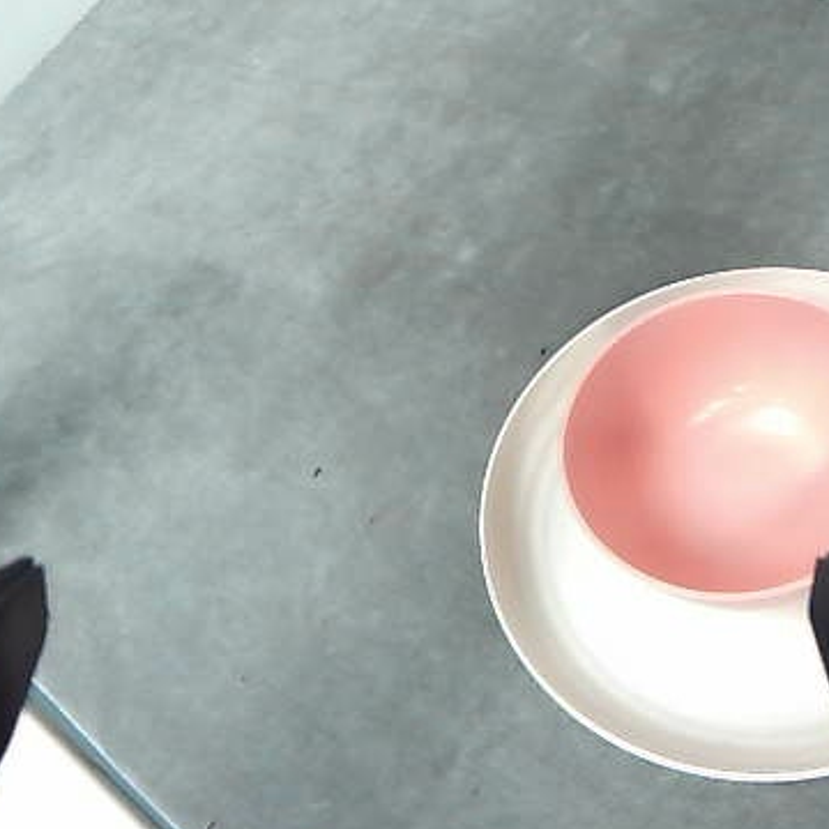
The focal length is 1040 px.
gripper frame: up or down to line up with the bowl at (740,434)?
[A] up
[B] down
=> [B] down
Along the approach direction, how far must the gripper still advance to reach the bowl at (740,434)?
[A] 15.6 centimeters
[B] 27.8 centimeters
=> [B] 27.8 centimeters
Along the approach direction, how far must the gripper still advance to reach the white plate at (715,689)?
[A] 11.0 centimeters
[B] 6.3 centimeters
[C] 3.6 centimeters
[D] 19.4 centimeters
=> [D] 19.4 centimeters
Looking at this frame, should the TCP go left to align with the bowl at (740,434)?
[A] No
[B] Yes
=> [A] No
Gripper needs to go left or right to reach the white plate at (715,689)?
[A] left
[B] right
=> [B] right
